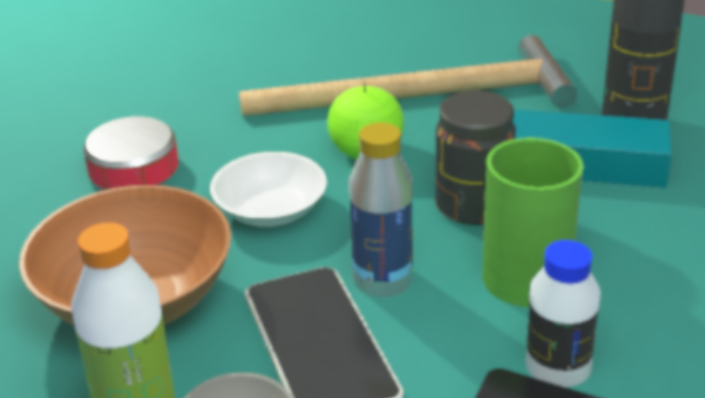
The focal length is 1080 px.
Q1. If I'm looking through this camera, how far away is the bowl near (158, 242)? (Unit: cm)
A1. 88.3 cm

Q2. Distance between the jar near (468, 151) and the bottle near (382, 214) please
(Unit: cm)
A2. 11.1 cm

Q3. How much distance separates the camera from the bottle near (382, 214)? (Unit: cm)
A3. 79.7 cm

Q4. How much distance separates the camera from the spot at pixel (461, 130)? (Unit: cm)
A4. 86.1 cm

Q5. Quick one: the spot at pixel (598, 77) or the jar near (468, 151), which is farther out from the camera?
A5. the spot at pixel (598, 77)

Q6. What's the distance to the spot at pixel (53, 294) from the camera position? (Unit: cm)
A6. 82.2 cm

